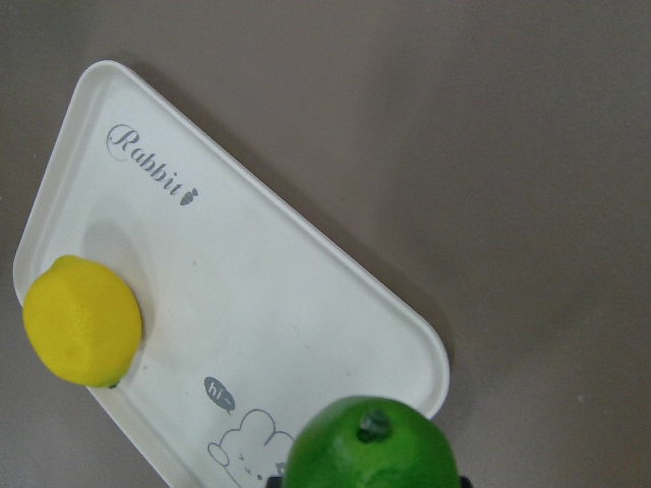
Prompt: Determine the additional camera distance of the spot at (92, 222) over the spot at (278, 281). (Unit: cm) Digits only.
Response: 6.6

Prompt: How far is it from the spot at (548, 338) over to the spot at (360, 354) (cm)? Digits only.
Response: 9.7

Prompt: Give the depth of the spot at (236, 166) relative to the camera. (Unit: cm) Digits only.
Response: 27.2

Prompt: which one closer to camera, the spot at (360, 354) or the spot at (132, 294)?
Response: spot at (360, 354)

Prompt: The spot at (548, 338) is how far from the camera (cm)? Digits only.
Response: 22.2

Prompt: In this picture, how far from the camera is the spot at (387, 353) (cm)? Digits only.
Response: 25.7

